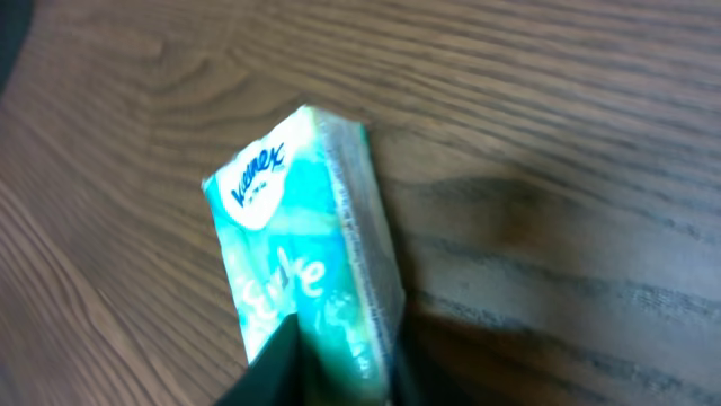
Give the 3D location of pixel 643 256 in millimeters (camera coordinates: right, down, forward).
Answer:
(65, 13, 83)

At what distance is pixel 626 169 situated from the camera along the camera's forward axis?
0.285 feet

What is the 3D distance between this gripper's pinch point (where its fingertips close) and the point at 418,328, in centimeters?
1.9

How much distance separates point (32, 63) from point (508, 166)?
31.2 centimetres

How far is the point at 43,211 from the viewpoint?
206 millimetres

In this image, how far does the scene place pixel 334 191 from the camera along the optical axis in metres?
0.09

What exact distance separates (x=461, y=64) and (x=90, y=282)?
190 mm

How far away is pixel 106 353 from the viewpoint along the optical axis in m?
0.16

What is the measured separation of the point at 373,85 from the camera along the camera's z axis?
0.403 ft

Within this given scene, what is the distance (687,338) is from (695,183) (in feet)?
0.11

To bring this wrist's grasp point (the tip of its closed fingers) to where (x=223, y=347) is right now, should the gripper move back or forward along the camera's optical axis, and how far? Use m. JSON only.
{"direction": "forward", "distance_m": 0.037}

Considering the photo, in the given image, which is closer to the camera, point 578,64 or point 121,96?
point 578,64

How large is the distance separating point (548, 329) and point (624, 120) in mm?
55

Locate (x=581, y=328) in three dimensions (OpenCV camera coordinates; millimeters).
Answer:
(53, 30, 86)

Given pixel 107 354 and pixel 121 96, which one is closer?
pixel 107 354

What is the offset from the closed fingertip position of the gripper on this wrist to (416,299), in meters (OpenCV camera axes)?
(0.017, -0.007, 0.009)

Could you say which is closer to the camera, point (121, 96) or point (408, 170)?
point (408, 170)

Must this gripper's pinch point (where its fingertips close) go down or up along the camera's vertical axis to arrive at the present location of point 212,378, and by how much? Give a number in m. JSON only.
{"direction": "down", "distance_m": 0.029}

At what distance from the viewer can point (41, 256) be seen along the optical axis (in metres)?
0.20

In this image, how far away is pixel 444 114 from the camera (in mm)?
110

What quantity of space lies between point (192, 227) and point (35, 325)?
0.398 feet

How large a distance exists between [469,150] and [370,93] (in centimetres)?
4.0

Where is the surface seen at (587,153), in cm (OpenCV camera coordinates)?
(5.8, -1.2, 9.1)

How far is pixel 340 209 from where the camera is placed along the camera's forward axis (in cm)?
8.4

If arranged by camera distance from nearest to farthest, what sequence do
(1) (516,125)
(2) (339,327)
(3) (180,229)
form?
(2) (339,327)
(1) (516,125)
(3) (180,229)

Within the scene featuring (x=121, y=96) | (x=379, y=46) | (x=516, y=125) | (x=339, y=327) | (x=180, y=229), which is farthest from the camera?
(x=121, y=96)

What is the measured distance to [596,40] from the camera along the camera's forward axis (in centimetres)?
9.5
